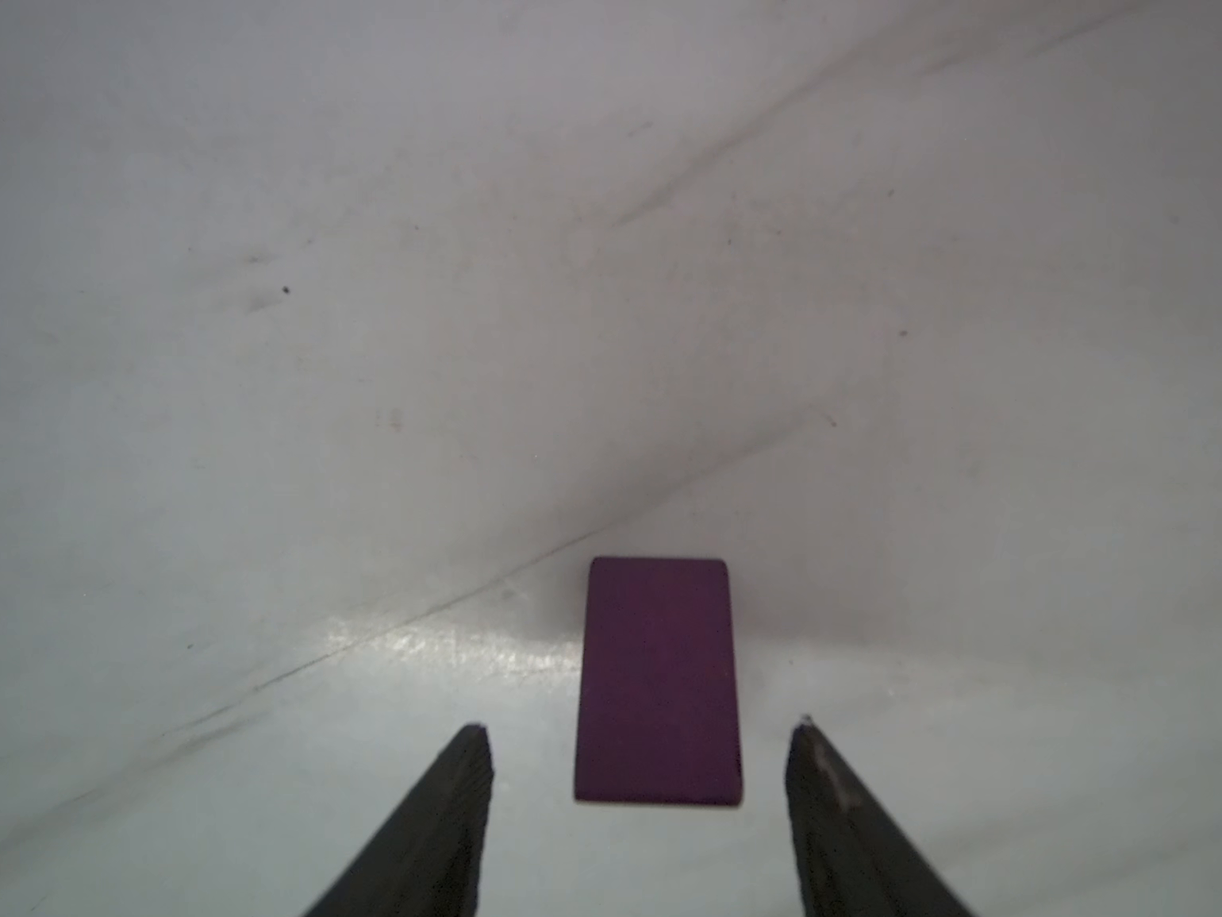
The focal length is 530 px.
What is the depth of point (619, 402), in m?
0.107
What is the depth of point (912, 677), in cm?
11.9
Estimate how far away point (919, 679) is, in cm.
11.9
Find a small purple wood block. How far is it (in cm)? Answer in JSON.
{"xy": [657, 736], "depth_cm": 9.5}
